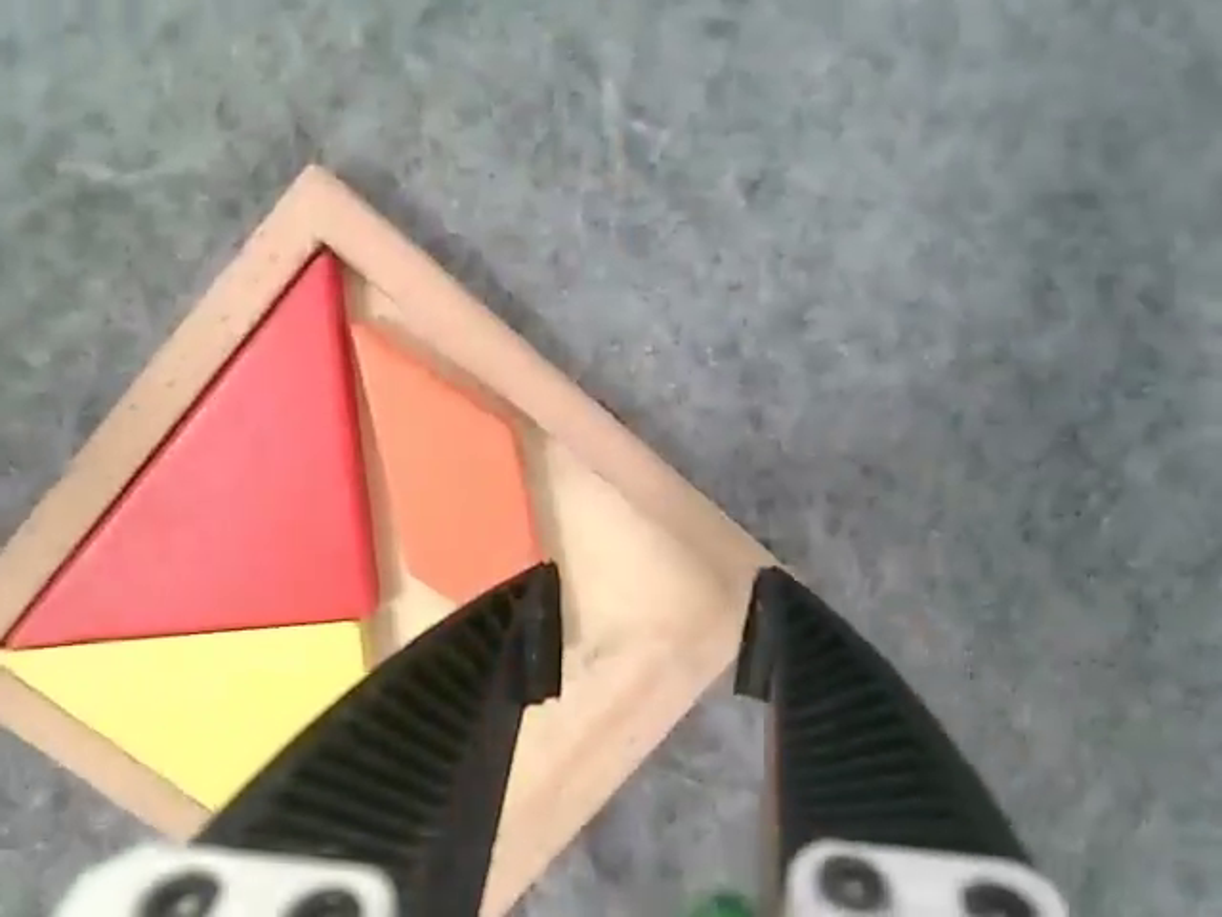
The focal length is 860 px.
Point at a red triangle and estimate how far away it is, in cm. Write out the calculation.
Position in the image: (239, 530)
Edges: (163, 445), (367, 611)
Apparent size = sqrt((367 - 163)**2 + (611 - 445)**2) = 263 px
True size ~ 4.9 cm
Depth = focal length * true size / apparent size = 860 * 4.9 / 263 = 16.0 cm
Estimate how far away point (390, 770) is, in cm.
8.8
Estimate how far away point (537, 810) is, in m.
0.18
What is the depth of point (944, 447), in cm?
18.5
